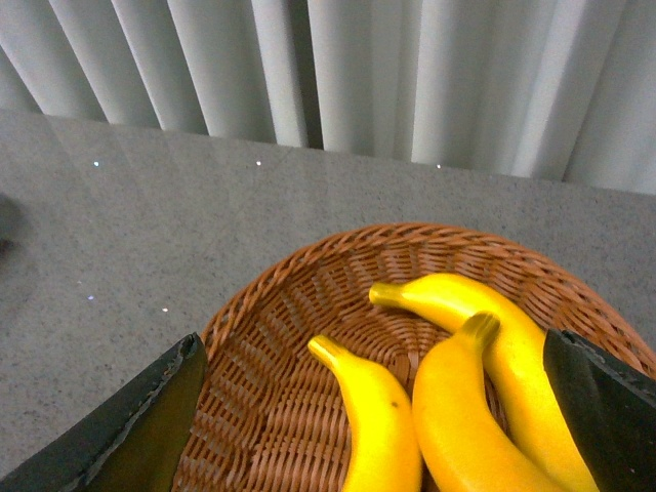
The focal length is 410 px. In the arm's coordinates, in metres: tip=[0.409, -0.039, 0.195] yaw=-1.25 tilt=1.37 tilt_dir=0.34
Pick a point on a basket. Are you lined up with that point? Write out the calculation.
Basket: pixel (270, 431)
Going straight down, the gripper lands: below the image
Offset right in the image ≈ -0.058 m
Offset up in the image ≈ 0.056 m
Image right, in the arm's axes = (cos(yaw), sin(yaw)) = (cos(-1.25), sin(-1.25)) = (0.315, -0.949)
Image up, in the arm's axes = (-sin(yaw), cos(yaw)) = (0.949, 0.315)
Move = offset right * image right + offset up * image up = -0.058 * (0.315, -0.949) + 0.056 * (0.949, 0.315) = (0.035, 0.073) m
Goal = tip + move = (0.409, -0.039) + (0.035, 0.073) = (0.444, 0.034) m
Distance to move = sqrt(0.035^2 + 0.073^2) = 0.081 m
Lined up (within 0.02 m)? 0.081 >= 0.02, so no
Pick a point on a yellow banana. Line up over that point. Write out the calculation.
Yellow banana: pixel (443, 297)
Going straight down, the gripper lands: below the image
Offset right in the image ≈ 0.059 m
Offset up in the image ≈ 0.127 m
Image right, in the arm's axes = (cos(yaw), sin(yaw)) = (cos(-1.25), sin(-1.25)) = (0.315, -0.949)
Image up, in the arm's axes = (-sin(yaw), cos(yaw)) = (0.949, 0.315)
Move = offset right * image right + offset up * image up = 0.059 * (0.315, -0.949) + 0.127 * (0.949, 0.315) = (0.139, -0.016) m
Goal = tip + move = (0.409, -0.039) + (0.139, -0.016) = (0.548, -0.055) m
Distance to move = sqrt(0.139^2 + (-0.016)^2) = 0.140 m
Lined up before the move (within 0.02 m)? 0.140 >= 0.02, so no
